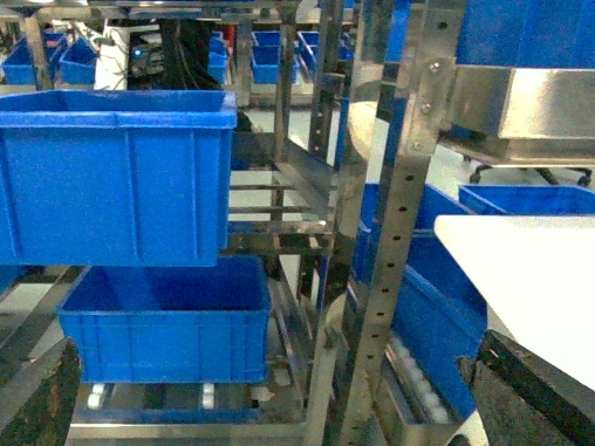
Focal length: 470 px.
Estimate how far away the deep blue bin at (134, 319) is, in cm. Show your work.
True span ≈ 40.2 cm
Edges: (60, 319), (267, 319)
Apparent span = 267 - 60 = 207 px
Distance = focal length · true span / apparent span = 470 · 40.2 / 207 = 91.3 cm
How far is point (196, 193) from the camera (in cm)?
49.7
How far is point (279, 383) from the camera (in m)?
1.302
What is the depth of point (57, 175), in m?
0.487
